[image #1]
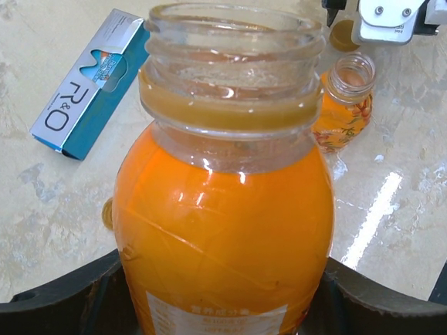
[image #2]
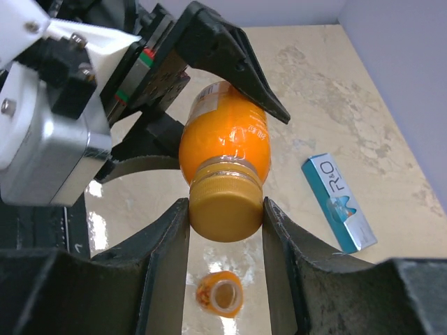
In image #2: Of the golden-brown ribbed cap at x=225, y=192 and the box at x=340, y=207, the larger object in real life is the box.
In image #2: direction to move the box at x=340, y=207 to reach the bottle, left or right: left
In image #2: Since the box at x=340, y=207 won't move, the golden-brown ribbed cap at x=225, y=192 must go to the right in the image to meet it.
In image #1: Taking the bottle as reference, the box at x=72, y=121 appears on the left side in the photo.
